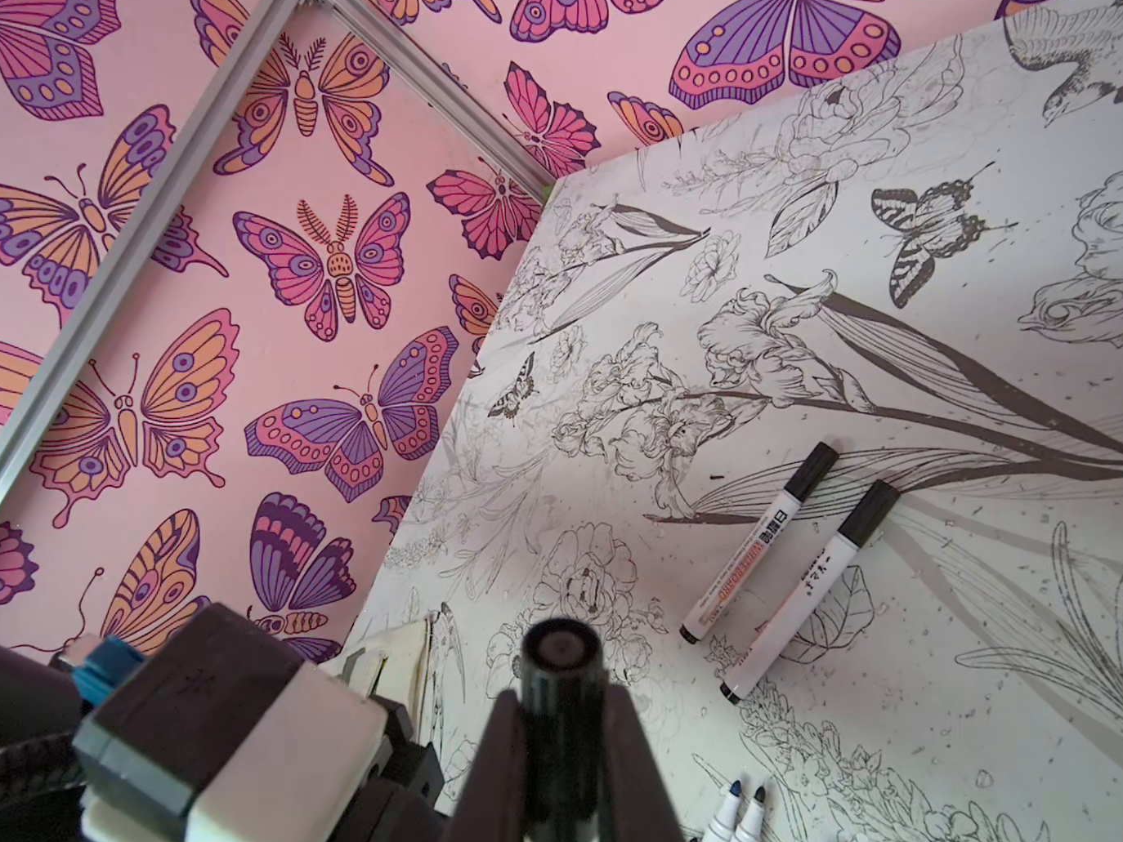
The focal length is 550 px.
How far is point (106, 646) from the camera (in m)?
0.117
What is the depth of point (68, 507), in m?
0.593
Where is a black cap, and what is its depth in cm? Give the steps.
Position in the image: (820, 461)
Edges: (793, 496), (830, 447)
Apparent size = √((830 - 793)² + (496 - 447)²) = 61 px
Real size ≈ 3.4 cm
Distance from the camera = focal length · real size / apparent size = 550 · 3.4 / 61 = 30.7 cm
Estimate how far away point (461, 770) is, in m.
0.449
